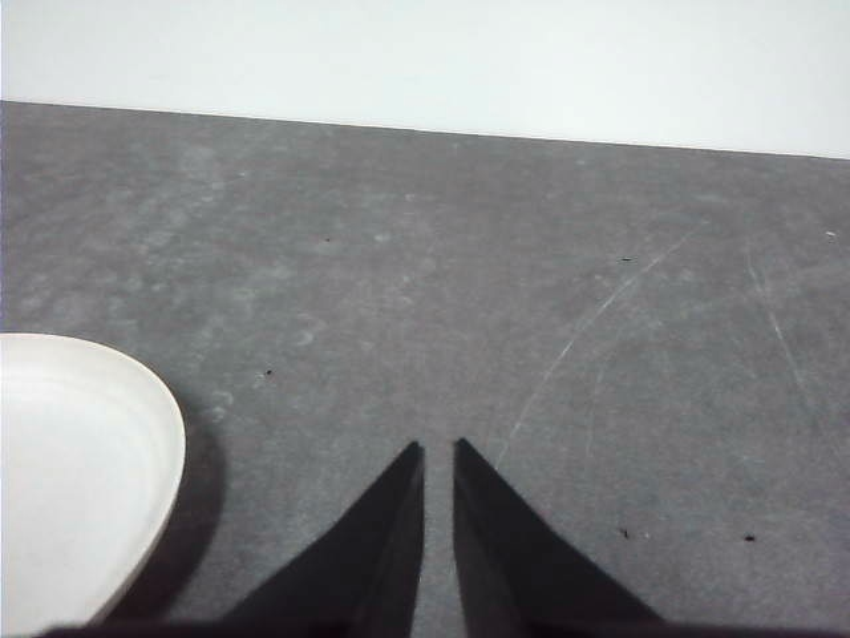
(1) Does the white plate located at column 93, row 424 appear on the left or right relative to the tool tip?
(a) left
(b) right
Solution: a
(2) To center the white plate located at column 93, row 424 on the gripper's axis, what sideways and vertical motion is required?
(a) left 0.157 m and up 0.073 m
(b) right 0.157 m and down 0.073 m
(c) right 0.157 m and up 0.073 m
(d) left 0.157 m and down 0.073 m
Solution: d
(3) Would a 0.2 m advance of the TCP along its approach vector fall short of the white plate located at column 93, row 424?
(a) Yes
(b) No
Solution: b
